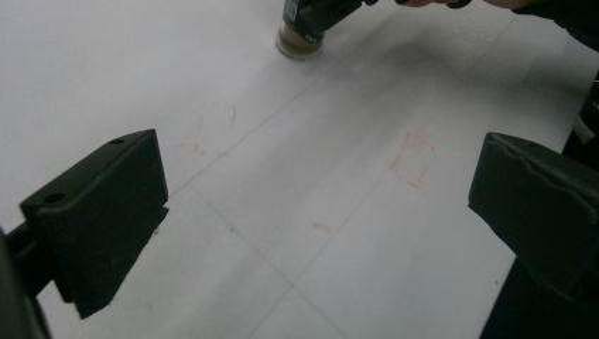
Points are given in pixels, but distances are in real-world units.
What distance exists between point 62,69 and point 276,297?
8.49 inches

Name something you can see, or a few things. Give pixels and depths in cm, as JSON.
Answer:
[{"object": "small jar", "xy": [300, 36], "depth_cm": 24.1}]

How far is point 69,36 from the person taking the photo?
0.755 ft

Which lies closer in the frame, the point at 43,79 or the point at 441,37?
the point at 43,79

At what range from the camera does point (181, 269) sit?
0.175 m

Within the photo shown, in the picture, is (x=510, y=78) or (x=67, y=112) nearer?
(x=67, y=112)

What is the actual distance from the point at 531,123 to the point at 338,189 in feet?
0.687

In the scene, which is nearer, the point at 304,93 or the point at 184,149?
the point at 184,149

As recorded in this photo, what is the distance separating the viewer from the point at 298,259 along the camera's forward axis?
0.624ft

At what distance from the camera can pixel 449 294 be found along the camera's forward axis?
19.9 centimetres

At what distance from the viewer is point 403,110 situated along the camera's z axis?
260mm

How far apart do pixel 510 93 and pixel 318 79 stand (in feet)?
0.635

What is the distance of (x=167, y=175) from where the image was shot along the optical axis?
7.76 inches

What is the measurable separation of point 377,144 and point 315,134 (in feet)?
0.164

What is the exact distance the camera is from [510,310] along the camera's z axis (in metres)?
0.200

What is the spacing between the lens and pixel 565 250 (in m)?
0.062

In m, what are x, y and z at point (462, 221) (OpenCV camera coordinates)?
(0.120, 0.038, 0.225)

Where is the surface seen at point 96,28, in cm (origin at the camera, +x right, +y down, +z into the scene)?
(-15.9, -11.0, 23.8)
